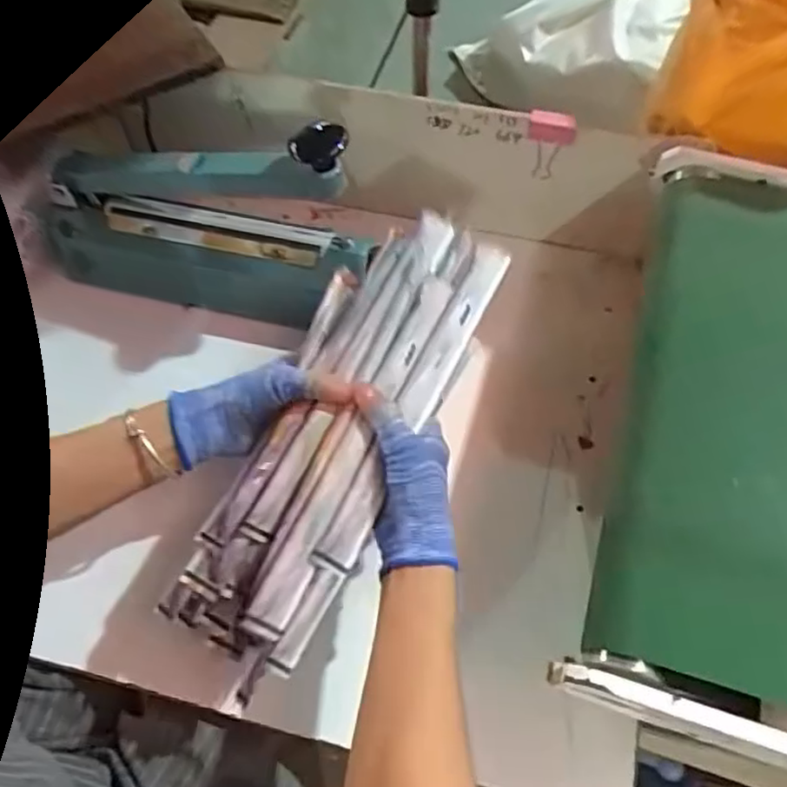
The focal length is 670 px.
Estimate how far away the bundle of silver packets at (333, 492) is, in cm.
51.1
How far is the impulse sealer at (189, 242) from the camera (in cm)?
60.6
